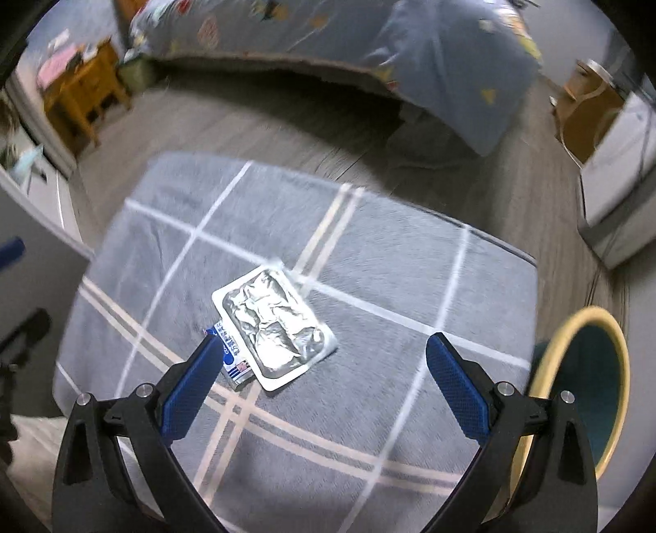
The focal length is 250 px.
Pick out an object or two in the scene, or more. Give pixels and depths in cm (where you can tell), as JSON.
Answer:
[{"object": "yellow-rimmed teal trash bin", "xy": [591, 390]}, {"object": "grey checked blanket", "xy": [369, 287], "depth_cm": 21.1}, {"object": "small blue-and-white wrapper", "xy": [233, 359], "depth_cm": 18.1}, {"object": "crinkled silver foil packet", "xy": [275, 324], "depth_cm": 19.1}]

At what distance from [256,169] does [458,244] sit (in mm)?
231

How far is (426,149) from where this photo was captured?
0.521 meters

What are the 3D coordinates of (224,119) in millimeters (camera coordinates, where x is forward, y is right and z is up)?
(671, -324, 482)

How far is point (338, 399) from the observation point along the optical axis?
0.177 m

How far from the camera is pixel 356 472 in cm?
15.0

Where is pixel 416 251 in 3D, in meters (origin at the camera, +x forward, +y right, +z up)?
(0.222, 0.085, 0.015)

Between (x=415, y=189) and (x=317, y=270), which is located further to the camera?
(x=415, y=189)

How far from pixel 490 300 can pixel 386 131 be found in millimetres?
595

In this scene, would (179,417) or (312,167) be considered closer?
(179,417)

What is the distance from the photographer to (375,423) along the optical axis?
0.167 m

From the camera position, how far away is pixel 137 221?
0.245 m

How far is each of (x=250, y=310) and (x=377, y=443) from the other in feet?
0.489

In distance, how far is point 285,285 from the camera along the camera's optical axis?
0.690 ft

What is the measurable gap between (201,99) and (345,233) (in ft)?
3.185

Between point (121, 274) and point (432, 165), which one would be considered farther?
point (432, 165)

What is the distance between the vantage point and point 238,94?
0.740m

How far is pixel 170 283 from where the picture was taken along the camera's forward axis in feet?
0.711
